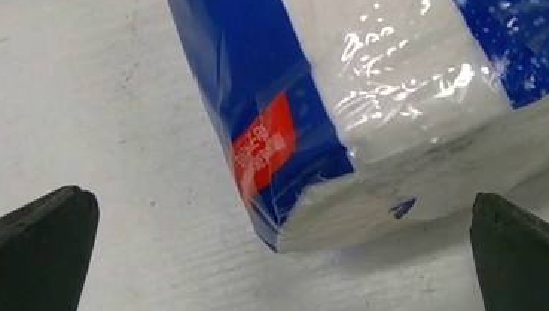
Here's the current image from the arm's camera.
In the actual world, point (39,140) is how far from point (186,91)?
Roughly 6.2 centimetres.
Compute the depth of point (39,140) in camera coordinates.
Roughly 25.0 centimetres.
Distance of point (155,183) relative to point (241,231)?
Roughly 3.7 centimetres.
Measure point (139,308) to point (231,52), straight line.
Roughly 12.5 centimetres.
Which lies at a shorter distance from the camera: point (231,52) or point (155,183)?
Point (231,52).
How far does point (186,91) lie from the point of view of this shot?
Roughly 23.8 centimetres.
